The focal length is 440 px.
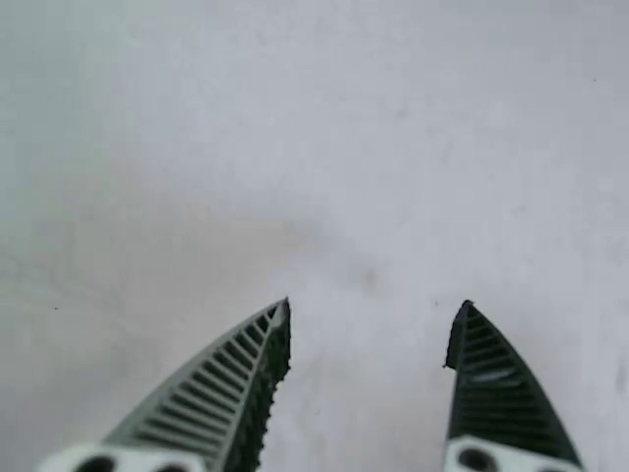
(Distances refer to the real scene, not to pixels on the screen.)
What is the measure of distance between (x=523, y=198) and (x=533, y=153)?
2.4 cm

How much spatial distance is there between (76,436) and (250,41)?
0.182 metres

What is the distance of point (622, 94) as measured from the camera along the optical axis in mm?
229

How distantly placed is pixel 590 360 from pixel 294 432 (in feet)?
0.414

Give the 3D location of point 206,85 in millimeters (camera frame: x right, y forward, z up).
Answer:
(-49, 204, 70)

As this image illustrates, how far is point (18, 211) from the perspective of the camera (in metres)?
0.179

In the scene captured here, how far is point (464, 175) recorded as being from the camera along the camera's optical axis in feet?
0.674

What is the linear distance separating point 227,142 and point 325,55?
0.218 feet

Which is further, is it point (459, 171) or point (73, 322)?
point (459, 171)

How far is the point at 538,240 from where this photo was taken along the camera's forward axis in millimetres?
200

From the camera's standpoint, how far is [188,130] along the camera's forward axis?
0.645ft

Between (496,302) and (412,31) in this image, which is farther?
(412,31)

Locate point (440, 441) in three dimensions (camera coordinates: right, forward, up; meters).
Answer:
(0.049, 0.172, -0.078)

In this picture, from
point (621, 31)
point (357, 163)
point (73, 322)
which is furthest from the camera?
point (621, 31)

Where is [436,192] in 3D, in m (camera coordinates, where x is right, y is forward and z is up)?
(0.056, 0.202, 0.021)

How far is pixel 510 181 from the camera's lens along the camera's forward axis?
0.207 metres

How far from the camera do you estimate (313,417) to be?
170mm

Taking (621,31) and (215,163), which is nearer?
(215,163)

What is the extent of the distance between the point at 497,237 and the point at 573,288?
0.127 ft

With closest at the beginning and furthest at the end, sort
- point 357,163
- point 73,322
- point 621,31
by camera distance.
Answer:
point 73,322, point 357,163, point 621,31

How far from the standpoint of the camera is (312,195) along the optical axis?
0.195m

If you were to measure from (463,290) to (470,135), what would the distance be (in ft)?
0.247

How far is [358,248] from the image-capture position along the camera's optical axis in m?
0.190
